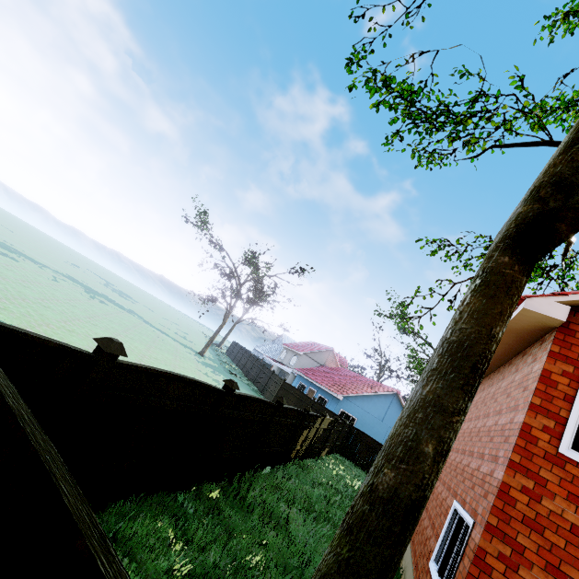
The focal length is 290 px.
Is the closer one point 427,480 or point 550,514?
point 427,480

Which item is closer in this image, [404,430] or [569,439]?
[404,430]

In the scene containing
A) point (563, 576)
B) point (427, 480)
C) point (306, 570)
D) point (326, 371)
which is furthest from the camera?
point (326, 371)

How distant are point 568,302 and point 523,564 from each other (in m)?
4.15

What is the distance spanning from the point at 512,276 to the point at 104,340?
4881mm

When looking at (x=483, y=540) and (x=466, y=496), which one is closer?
(x=483, y=540)

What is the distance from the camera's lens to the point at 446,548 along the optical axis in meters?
5.83

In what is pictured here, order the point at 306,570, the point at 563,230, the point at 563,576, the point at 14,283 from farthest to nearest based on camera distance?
1. the point at 14,283
2. the point at 306,570
3. the point at 563,576
4. the point at 563,230

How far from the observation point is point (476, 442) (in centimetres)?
712

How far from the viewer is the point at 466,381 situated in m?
3.24

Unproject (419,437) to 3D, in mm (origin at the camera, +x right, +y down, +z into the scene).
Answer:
(1417, 1621, 3207)

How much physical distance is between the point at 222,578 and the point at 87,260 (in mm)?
90170

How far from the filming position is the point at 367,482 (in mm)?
3363

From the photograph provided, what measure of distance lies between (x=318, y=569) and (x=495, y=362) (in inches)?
288

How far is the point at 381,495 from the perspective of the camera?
3144 mm

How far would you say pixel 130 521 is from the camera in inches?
178

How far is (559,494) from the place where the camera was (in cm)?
437

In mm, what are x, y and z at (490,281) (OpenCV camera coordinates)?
(2388, -92, 3505)

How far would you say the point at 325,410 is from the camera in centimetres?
2320

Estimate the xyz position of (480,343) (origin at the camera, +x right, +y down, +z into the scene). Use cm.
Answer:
(215, 62, 330)

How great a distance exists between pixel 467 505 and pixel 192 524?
5.14 metres

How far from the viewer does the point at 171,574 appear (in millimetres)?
4145

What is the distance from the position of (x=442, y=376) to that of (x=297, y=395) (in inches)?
885
